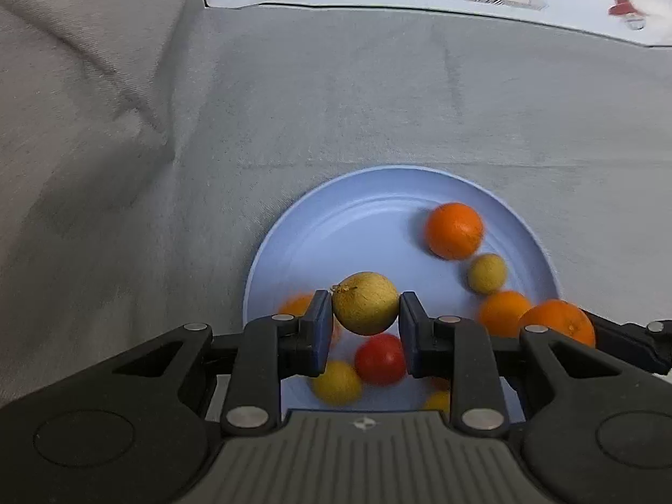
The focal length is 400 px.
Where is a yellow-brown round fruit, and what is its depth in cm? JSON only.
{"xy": [365, 299], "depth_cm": 14.1}
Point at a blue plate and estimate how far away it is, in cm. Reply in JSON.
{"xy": [362, 221], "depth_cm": 26.6}
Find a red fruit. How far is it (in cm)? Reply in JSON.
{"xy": [380, 362], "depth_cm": 20.8}
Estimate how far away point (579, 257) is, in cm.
27.6
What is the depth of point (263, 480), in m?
0.04
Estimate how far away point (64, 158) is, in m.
0.16
